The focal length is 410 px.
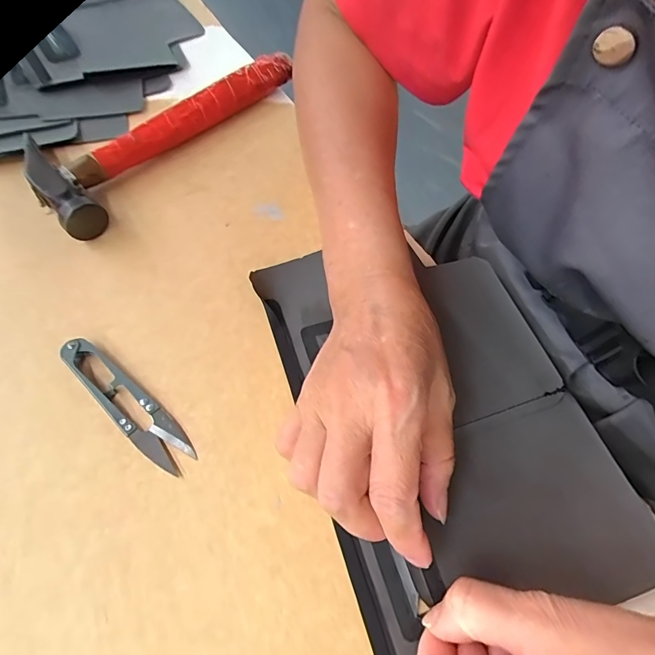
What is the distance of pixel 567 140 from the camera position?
18.8 centimetres

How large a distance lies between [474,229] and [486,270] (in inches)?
4.60

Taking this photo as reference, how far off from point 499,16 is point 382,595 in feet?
0.954

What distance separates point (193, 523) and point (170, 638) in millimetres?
49

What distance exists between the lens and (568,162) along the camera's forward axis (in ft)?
0.626

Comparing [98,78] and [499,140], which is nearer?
[499,140]

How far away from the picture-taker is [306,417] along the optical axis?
0.686 feet

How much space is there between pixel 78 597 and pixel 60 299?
178mm

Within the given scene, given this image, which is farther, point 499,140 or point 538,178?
point 499,140

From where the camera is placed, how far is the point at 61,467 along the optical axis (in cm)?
22.4

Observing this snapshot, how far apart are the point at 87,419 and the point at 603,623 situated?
260 mm

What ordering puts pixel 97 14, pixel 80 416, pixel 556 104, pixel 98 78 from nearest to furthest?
pixel 556 104, pixel 80 416, pixel 98 78, pixel 97 14

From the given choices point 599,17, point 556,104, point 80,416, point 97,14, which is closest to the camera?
point 599,17

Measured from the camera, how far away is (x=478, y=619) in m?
0.171

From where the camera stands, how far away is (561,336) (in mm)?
282

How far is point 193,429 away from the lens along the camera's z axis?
23.7cm

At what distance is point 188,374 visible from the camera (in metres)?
0.255

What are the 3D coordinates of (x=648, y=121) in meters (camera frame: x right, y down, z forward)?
(0.124, -0.079, 0.159)

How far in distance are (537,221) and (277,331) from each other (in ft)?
0.538

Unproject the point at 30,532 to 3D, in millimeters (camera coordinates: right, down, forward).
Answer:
(-150, 103, 207)

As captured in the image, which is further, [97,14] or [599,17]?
[97,14]

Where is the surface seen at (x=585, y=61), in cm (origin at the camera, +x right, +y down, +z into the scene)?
(10.6, -10.9, 16.8)

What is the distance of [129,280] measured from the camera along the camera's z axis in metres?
0.284
